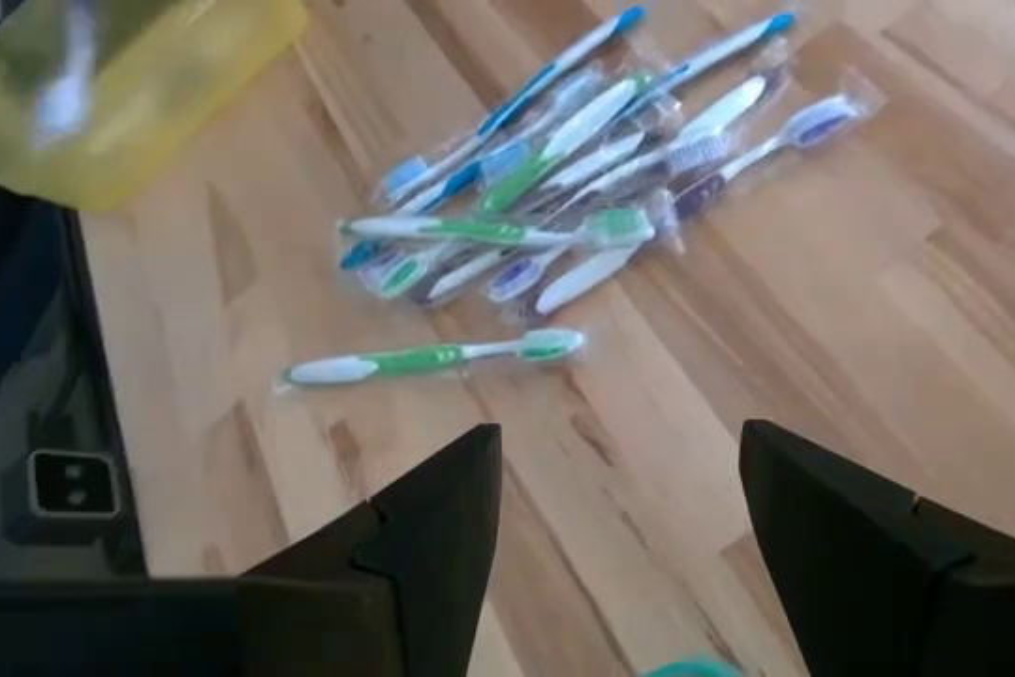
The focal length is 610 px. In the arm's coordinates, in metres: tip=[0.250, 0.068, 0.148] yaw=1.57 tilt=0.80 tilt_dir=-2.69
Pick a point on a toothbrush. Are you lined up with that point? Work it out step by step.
Toothbrush: pixel (544, 346)
Spot straight below the gripper: (759, 506)
Error right in the picture ≈ -0.093 m
Error up in the picture ≈ 0.076 m
Picture right, in the arm's axes = (cos(yaw), sin(yaw)) = (cos(1.57), sin(1.57)) = (0.001, 1.000)
Picture up, in the arm's axes = (-sin(yaw), cos(yaw)) = (-1.000, 0.001)
Move = error right · picture right + error up · picture up = -0.093 · (0.001, 1.000) + 0.076 · (-1.000, 0.001) = (-0.076, -0.093) m
Target = tip + move = (0.250, 0.068) + (-0.076, -0.093) = (0.174, -0.025) m
Distance to move = √((-0.076)² + (-0.093)²) = 0.120 m
Lined up (within 0.02 m)? 0.120 ≥ 0.02, so no
